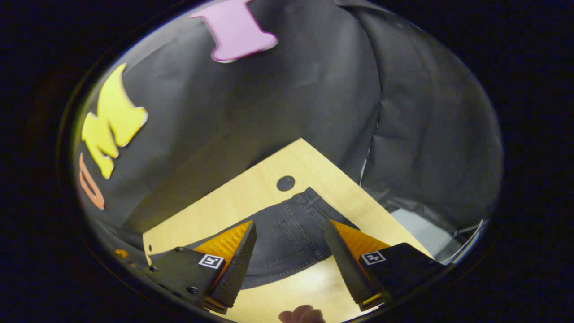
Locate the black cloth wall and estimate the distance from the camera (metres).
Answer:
(251, 107), 0.353 metres

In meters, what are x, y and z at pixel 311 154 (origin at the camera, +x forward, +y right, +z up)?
(0.444, 0.074, 0.040)

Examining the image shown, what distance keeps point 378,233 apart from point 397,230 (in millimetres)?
47

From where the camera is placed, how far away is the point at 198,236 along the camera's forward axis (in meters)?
0.353

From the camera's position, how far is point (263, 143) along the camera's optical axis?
1.496ft

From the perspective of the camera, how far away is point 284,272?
8.72 inches

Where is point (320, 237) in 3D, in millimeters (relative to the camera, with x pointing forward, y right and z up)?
(254, 66, -168)

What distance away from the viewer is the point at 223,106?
0.306 meters

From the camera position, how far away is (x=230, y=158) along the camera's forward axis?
42.3 cm

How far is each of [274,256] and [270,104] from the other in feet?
1.436

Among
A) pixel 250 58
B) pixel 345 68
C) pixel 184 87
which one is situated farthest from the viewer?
pixel 345 68

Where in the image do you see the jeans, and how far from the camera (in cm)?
(287, 242), 27.2 cm

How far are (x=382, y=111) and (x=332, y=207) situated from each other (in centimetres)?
51.1

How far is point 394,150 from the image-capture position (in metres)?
0.567

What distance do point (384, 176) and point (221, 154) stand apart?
2.754 ft

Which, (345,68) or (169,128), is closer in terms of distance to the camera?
(169,128)

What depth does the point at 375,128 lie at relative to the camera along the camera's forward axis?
0.553 metres

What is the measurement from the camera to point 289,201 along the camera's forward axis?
1.109 ft

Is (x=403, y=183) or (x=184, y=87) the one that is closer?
(x=184, y=87)
